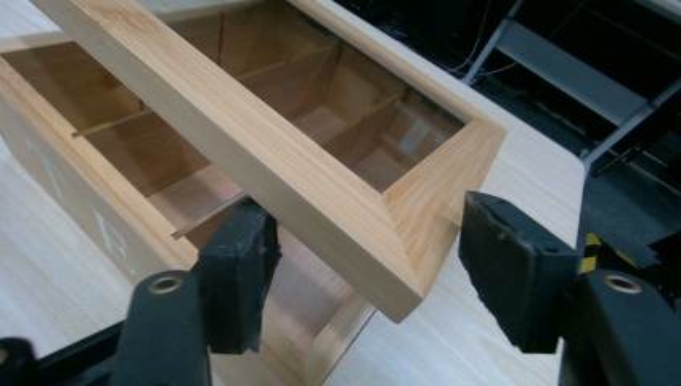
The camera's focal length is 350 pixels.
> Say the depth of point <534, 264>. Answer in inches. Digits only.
2.6
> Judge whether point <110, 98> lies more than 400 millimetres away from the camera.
no
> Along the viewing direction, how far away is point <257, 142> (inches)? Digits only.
3.7
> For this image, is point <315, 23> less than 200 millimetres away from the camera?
no
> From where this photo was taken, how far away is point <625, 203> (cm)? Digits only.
167.5
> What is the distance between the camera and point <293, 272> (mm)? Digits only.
222
